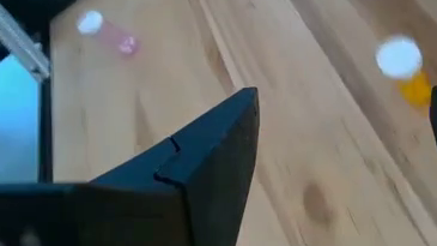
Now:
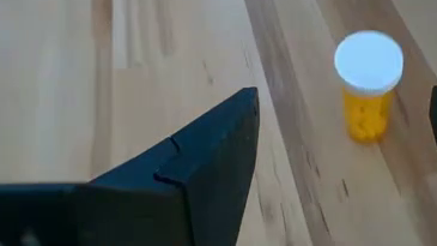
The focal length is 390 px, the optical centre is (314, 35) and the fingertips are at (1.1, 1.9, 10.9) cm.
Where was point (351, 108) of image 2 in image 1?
[402, 88]
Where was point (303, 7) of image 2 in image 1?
[353, 24]
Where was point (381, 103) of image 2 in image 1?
[423, 78]
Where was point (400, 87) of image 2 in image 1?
[434, 60]
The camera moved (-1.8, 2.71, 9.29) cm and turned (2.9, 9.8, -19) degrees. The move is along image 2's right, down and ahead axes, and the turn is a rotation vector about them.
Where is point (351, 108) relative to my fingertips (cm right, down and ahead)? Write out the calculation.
Same point in image 1: (402, 88)
Lens distortion: small
Corrected for the turn = (402, 88) rotated by (-2.9, -9.8, 19) degrees = (311, 121)
Parallax in x = 311 - 351 = -40 px
Pixels from centre = 311 - 314 = -3 px
Depth = (focal length · move right - pixels from centre · move ahead) / parallax = (390 · (-1.8) - (-3) · 9.29) / (-40) = (-702 - (-27.87)) / (-40) = -674.13 / (-40) = 16.9 cm
Right of the camera = (x - centre x) · depth / focal length = (351 - 314) · 16.9 / 390 = 1.6 cm
Down from the camera = (y - centre y) · depth / focal length = (108 - 35) · 16.9 / 390 = 3.2 cm
Offset = (right, down, depth) - fingertips = (1.6, 3.2, 16.9) - (1.1, 1.9, 10.9) = (0.5, 1.3, 6.0) cm
Between the fingers? no
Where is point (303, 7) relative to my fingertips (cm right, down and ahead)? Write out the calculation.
Same point in image 1: (353, 24)
Lens distortion: small
Corrected for the turn = (353, 24) rotated by (-2.9, -9.8, 19) degrees = (286, 46)
Parallax in y = 46 - 7 = 39 px
Pixels from centre = 46 - 35 = 11 px
Depth = (focal length · move down - pixels from centre · move ahead) / parallax = (390 · 2.71 - 11 · 9.29) / 39 = (1056.9 - 102.19) / 39 = 954.71 / 39 = 24.5 cm
Right of the camera = (x - centre x) · depth / focal length = (303 - 314) · 24.5 / 390 = -0.7 cm
Down from the camera = (y - centre y) · depth / focal length = (7 - 35) · 24.5 / 390 = -1.8 cm
Offset = (right, down, depth) - fingertips = (-0.7, -1.8, 24.5) - (1.1, 1.9, 10.9) = (-1.8, -3.7, 13.6) cm
Between the fingers? no
